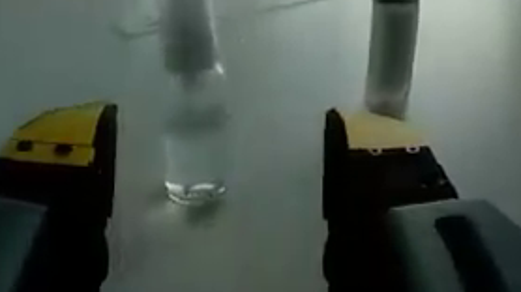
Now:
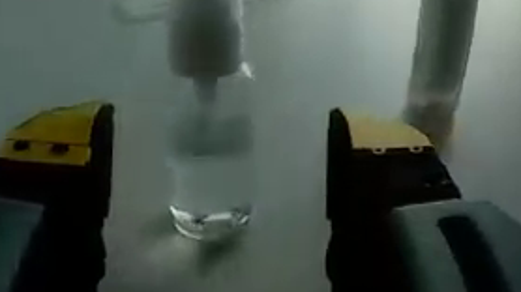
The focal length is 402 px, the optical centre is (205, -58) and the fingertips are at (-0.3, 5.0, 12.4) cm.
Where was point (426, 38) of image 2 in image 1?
[374, 52]
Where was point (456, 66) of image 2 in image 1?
[400, 77]
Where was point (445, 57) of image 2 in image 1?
[389, 68]
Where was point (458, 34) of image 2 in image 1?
[401, 49]
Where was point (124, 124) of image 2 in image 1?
[126, 124]
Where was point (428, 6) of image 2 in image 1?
[375, 23]
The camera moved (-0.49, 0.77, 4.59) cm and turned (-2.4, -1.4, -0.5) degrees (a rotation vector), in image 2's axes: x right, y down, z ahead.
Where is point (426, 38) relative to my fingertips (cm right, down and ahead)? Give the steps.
Same point in image 1: (374, 52)
Lens distortion: too large to triangulate
Depth by eye ≈ 18.1 cm
Right of the camera ≈ 11.5 cm
Down from the camera ≈ 5.0 cm
From the fingertips = (right, down, depth) - fingertips = (11.5, 5.0, 18.1) - (-0.3, 5.0, 12.4) = (11.8, 0.0, 5.7) cm
Would closing now pinch that exact spot? no
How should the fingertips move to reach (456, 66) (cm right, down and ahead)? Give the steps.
Same point in image 1: (400, 77)
Lens distortion: too large to triangulate
Depth by eye ≈ 17.1 cm
Right of the camera ≈ 13.0 cm
Down from the camera ≈ 6.5 cm
From the fingertips = (right, down, depth) - fingertips = (13.0, 6.5, 17.1) - (-0.3, 5.0, 12.4) = (13.3, 1.5, 4.7) cm
Would closing now pinch that exact spot? no
